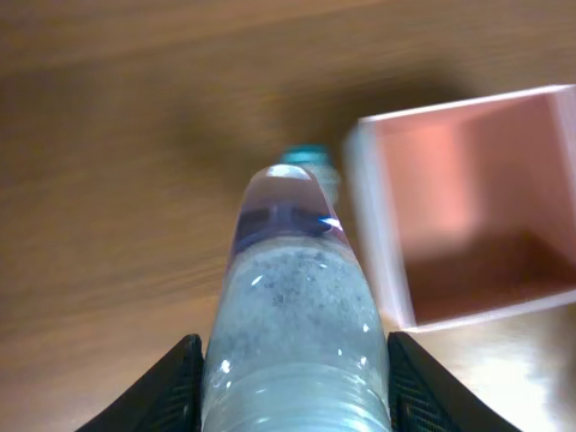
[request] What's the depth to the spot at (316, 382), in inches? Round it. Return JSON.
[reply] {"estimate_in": 3}
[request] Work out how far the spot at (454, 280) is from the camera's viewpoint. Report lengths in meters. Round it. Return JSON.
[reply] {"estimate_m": 0.42}
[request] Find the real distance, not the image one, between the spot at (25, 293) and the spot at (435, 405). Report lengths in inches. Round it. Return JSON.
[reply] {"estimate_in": 18}
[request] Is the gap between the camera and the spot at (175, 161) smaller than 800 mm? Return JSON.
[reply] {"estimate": true}
